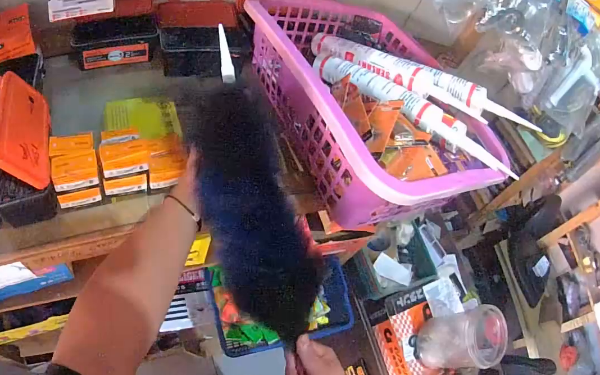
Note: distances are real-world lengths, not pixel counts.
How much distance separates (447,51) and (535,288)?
5.365 ft

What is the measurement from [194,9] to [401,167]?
0.456m

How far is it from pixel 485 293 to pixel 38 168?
8.177 ft

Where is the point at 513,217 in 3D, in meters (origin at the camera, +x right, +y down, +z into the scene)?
(1.334, 0.109, 1.837)

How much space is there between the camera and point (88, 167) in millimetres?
311

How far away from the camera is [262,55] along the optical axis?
1.738 feet

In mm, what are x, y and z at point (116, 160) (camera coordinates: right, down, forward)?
(-193, -34, 333)

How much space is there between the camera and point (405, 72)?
490 mm

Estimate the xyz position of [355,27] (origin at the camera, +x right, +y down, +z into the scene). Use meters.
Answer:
(0.120, -0.314, 0.622)

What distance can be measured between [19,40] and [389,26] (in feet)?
2.104

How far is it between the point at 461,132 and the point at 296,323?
1.153 feet

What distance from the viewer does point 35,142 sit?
285 mm

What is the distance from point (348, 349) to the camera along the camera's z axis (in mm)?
1003

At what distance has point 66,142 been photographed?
1.035ft

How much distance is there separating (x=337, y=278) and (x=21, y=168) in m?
0.772

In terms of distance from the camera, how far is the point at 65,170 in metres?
0.295

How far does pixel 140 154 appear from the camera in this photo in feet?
1.140

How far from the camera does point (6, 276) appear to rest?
29.4cm
